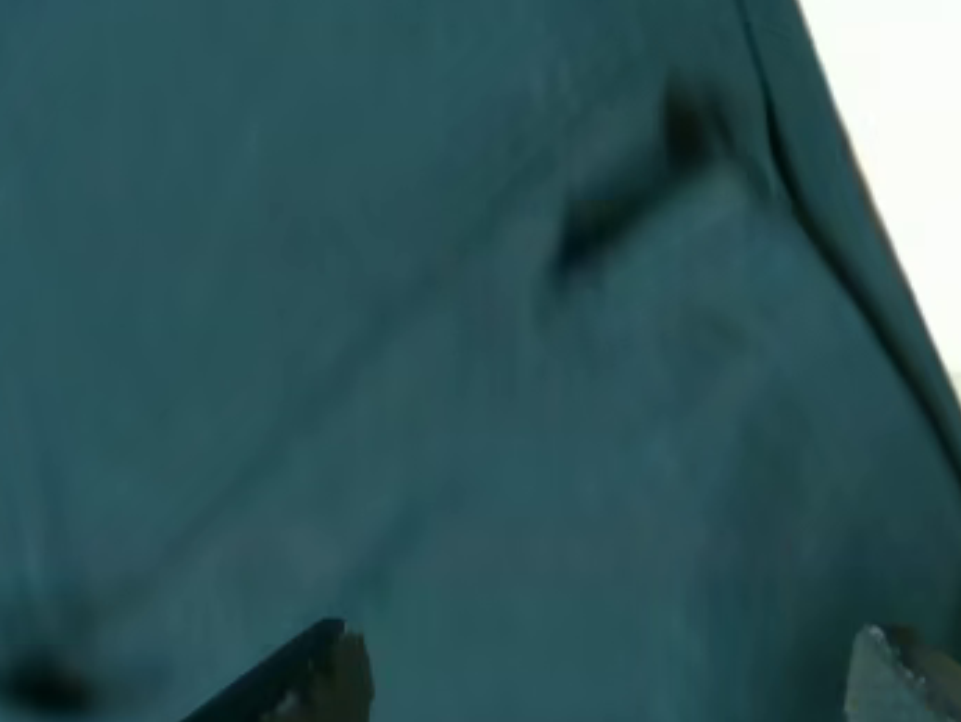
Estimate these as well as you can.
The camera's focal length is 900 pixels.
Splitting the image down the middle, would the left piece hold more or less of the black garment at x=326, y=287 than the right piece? more
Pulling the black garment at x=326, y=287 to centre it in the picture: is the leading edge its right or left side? right
